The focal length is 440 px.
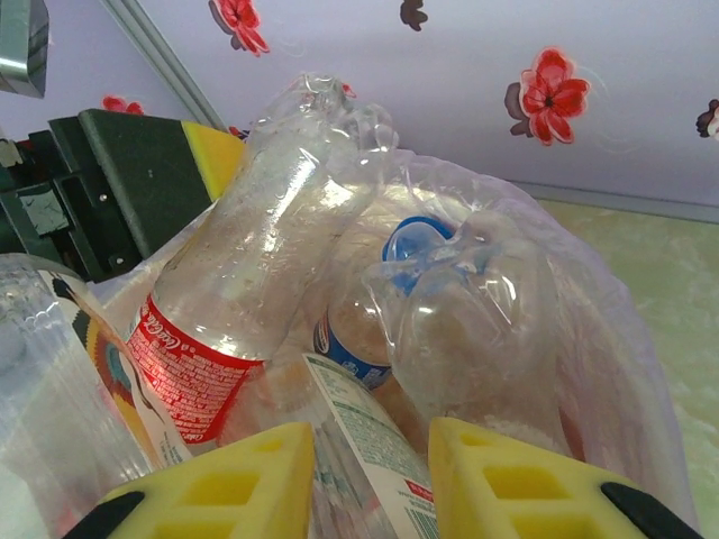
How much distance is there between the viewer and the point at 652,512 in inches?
2.38

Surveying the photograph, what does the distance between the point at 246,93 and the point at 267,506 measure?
2.478ft

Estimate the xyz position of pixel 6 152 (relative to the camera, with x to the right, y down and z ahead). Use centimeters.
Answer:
(-13.1, -4.3, 15.9)

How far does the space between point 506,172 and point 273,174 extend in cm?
47.3

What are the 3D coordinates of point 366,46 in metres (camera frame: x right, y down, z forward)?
(0.005, -0.272, 0.529)

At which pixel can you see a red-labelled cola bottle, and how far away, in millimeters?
(242, 270), 183 millimeters

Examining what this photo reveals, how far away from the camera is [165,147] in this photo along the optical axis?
17.2 cm

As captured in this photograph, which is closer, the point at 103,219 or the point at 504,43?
the point at 103,219

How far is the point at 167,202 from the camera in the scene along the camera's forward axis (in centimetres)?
17.5

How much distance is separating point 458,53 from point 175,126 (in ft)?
1.305

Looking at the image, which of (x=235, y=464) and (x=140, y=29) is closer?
(x=235, y=464)

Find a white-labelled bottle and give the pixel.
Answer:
(371,434)

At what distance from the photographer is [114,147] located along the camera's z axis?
0.534ft

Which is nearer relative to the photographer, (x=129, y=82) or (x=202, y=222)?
(x=202, y=222)

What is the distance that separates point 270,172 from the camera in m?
0.182

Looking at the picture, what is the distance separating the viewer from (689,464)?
0.348 meters

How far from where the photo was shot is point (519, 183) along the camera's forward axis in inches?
22.91

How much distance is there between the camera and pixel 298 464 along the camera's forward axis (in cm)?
8.1

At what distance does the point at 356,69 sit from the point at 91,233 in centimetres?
47.8
